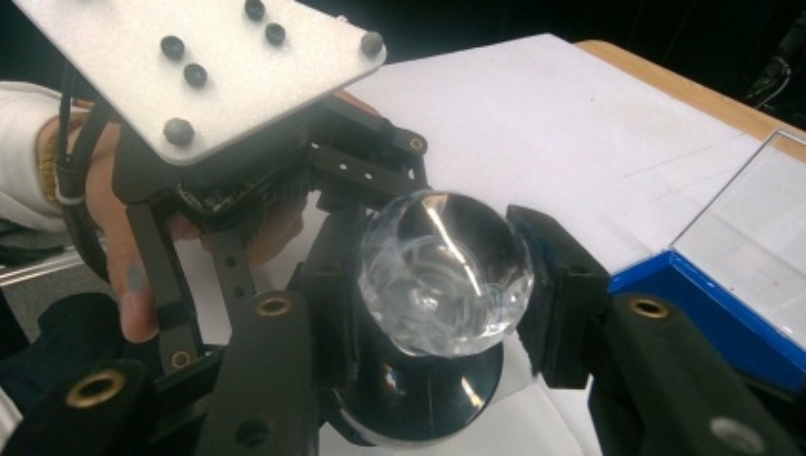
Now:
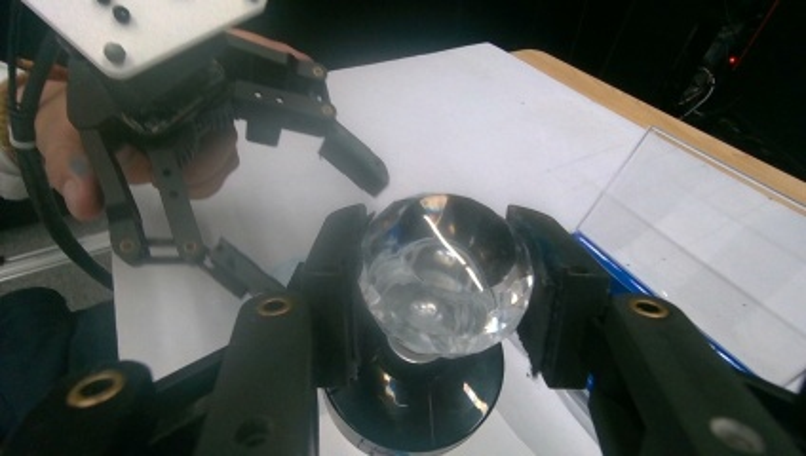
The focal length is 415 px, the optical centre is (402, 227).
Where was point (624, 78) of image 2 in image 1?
[685, 71]
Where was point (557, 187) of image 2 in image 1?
[639, 195]
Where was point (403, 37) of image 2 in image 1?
[449, 29]
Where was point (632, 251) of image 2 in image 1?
[735, 273]
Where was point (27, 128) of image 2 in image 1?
moved
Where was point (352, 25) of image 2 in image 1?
[397, 18]
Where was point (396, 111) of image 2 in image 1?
[454, 108]
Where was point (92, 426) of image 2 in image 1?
on the gripper
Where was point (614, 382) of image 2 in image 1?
on the gripper
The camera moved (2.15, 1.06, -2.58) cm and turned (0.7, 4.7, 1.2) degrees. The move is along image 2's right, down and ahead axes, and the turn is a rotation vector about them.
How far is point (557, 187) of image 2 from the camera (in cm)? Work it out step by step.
Match in image 1: (639, 195)
Lens distortion: small
Corrected for the turn = (639, 195) rotated by (-0.7, -4.7, -1.2) degrees = (595, 197)
Disparity in x = 595 − 557 = 38 px
Pixels from centre = 595 − 402 = 193 px
Depth = (focal length × move right − pixels from centre × move ahead) ÷ disparity = (415 × 2.15 − 193 × (-2.58)) ÷ 38 = (892.25 − (-497.94)) ÷ 38 = 1390.19 ÷ 38 = 36.6 cm
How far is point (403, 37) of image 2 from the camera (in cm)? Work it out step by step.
Match in image 1: (449, 29)
Lens distortion: small
Corrected for the turn = (449, 29) rotated by (-0.7, -4.7, -1.2) degrees = (411, 36)
Disparity in x = 411 − 403 = 8 px, too small to triangulate
Estimated depth ≈ 122.6 cm
